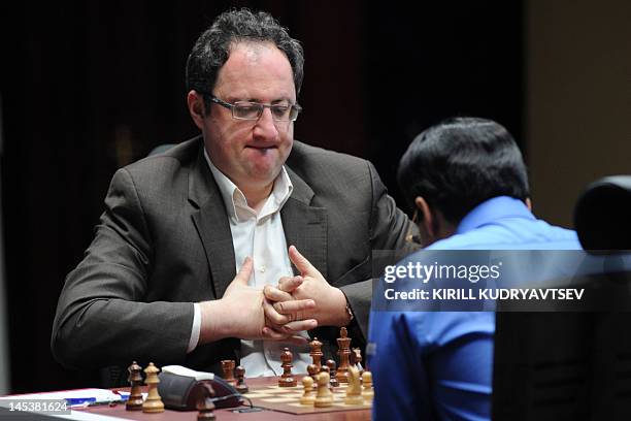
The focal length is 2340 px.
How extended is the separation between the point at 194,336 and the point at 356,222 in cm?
108

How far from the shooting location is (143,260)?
6.33 meters

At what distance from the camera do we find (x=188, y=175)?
6.68 meters

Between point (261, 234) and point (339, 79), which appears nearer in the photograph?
point (261, 234)

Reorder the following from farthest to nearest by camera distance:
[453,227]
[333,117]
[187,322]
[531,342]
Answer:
[333,117] → [187,322] → [453,227] → [531,342]

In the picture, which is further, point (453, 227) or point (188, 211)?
point (188, 211)

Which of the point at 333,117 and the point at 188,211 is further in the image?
the point at 333,117

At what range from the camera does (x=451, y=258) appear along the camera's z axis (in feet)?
12.4

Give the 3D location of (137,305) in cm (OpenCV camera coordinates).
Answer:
(-45, 24, 587)

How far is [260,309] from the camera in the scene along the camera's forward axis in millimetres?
5934

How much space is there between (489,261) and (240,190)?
291cm

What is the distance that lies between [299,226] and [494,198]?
103 inches

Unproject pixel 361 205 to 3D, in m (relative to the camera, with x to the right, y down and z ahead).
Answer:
(0.13, -0.01, 6.86)

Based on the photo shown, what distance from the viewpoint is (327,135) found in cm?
1217

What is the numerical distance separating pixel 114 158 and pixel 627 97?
99.3 inches

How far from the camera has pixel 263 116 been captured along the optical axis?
20.8ft

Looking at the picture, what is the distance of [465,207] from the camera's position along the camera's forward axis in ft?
13.3

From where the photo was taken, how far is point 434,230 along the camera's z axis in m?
4.14

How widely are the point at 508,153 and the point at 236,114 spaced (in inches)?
91.9

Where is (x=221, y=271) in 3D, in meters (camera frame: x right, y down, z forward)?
(-0.26, 0.17, 6.34)

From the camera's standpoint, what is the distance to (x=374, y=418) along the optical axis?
3.87 meters

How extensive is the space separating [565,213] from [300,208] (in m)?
5.34

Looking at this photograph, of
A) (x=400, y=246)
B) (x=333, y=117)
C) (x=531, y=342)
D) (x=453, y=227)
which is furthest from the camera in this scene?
(x=333, y=117)
